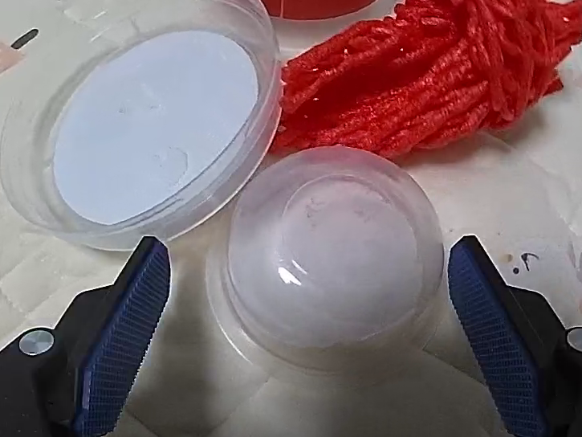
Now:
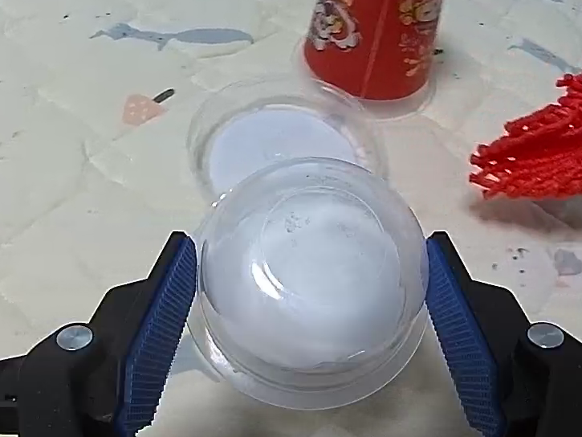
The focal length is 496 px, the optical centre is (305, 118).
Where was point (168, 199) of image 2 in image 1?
[2, 182]
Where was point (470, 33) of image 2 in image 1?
out of view
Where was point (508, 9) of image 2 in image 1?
out of view
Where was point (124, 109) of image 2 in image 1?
out of view
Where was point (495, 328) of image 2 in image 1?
on the gripper
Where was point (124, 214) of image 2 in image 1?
out of view
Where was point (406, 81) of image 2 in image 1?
out of view
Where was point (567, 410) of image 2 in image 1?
on the gripper
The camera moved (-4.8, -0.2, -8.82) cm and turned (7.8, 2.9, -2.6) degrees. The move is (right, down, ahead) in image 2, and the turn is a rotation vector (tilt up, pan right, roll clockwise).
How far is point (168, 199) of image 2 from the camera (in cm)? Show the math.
In image 1: (2, 182)
Lens distortion: too large to triangulate
Depth ≈ 22.5 cm
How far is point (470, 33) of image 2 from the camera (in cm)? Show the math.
In image 1: out of view, so can't triangulate
Depth ≈ 35.4 cm
